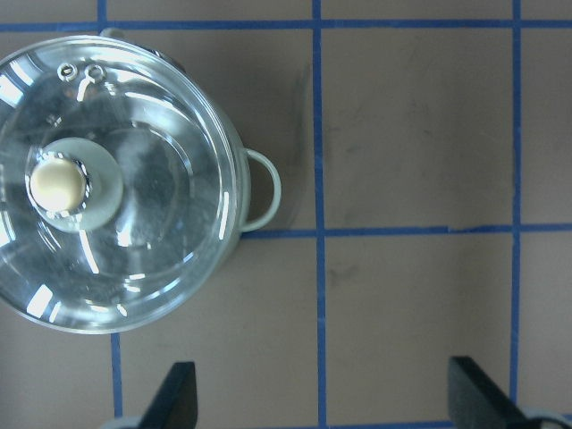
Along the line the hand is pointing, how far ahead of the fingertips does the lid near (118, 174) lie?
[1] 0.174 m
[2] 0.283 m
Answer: 1
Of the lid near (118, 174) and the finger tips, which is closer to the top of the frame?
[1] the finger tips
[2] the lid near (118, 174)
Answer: 2
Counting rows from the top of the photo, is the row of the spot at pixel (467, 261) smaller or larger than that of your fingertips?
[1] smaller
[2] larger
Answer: 1
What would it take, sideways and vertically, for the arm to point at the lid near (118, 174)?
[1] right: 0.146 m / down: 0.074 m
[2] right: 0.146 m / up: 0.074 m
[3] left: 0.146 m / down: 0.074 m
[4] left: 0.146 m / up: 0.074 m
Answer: 4
